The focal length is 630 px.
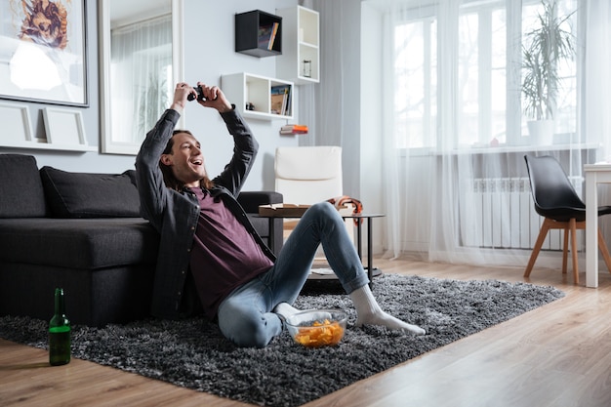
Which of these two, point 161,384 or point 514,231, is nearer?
point 161,384

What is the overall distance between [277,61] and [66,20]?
1973mm

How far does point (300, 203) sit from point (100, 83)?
1.71m

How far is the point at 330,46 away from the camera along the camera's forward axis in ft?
17.8

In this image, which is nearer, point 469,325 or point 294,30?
point 469,325

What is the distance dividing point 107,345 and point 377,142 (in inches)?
146

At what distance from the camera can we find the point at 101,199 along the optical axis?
3301 millimetres

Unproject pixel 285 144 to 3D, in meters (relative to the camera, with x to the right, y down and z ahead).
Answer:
(-0.17, -0.50, 5.34)

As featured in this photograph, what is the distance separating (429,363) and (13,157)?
7.62ft

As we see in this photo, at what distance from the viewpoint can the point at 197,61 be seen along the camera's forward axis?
4520 millimetres

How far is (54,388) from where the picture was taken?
66.2 inches

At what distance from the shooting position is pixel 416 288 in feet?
10.8

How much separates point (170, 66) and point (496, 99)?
236cm

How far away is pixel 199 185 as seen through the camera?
8.33 ft

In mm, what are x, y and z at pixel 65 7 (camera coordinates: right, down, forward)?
(-1382, -1132, 3646)

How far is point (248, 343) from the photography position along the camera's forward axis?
1980 mm

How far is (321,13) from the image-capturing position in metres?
5.46

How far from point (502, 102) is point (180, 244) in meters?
3.13

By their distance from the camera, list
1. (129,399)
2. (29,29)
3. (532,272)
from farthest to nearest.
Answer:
(532,272)
(29,29)
(129,399)

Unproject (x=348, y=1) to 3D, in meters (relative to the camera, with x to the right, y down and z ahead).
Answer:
(0.37, -1.70, 5.31)

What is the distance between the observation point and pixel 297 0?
550 centimetres

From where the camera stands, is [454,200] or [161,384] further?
[454,200]

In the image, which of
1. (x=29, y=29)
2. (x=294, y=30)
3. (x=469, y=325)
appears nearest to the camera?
(x=469, y=325)
